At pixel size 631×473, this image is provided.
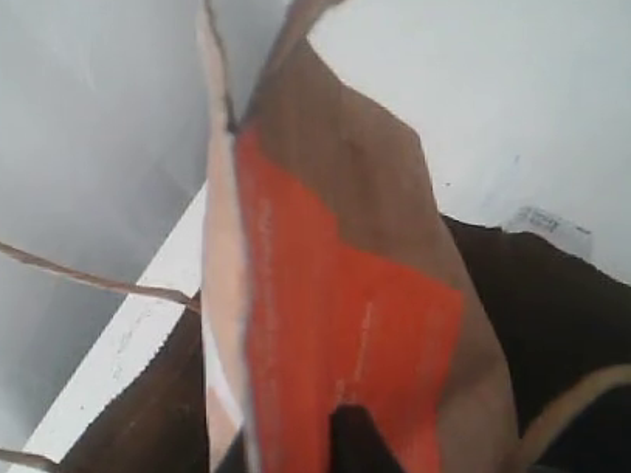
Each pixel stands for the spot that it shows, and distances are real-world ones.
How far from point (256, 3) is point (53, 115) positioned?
27.8 centimetres

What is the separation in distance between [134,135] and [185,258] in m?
0.134

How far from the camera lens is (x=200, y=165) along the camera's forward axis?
80.8cm

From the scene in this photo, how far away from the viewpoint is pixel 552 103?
2.023ft

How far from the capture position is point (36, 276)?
674 mm

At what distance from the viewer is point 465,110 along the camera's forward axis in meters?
0.649

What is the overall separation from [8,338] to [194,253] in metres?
0.177

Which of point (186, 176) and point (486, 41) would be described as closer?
point (486, 41)

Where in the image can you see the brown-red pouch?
(346, 307)

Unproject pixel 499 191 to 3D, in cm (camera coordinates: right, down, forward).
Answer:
(14.0, -3.4, 58.7)

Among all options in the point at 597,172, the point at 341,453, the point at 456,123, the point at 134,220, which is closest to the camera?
the point at 341,453

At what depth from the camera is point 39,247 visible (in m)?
0.670

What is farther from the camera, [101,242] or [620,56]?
[101,242]

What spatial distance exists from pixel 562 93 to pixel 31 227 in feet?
1.496

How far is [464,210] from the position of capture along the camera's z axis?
0.590 metres

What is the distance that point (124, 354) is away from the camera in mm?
644

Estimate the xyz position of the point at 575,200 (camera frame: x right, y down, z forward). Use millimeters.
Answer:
(187, -25, 555)

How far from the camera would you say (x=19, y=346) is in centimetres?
67.3
